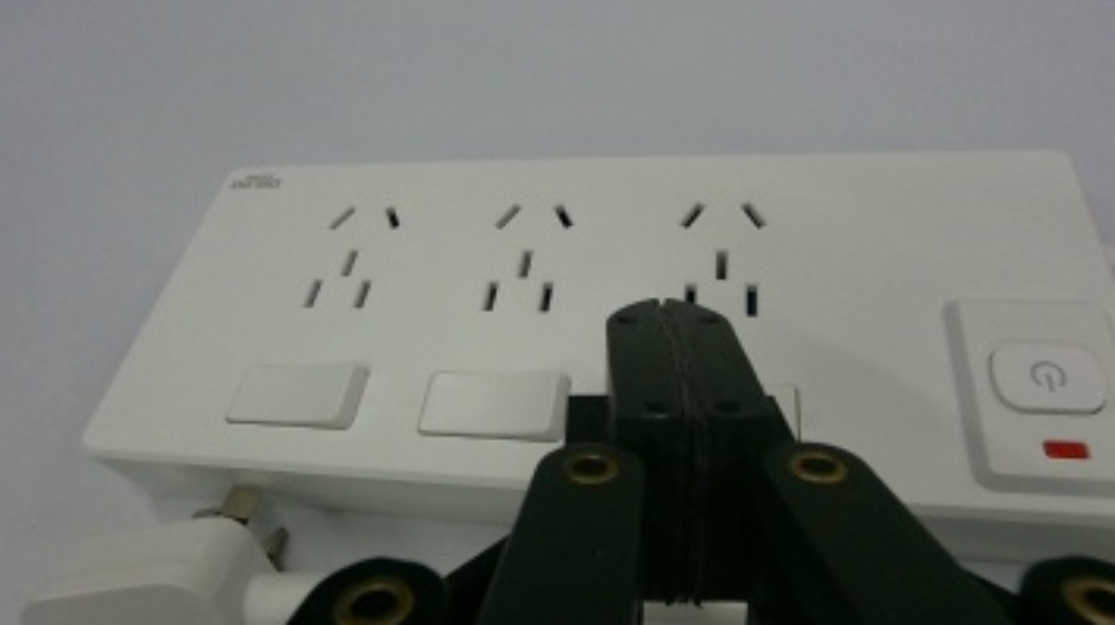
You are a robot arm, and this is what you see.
Looking at the picture, would you say the white power strip is left or right of the power switch?
=> left
I need the image direction: is the power switch up or down from the white power strip in this shot?
=> down
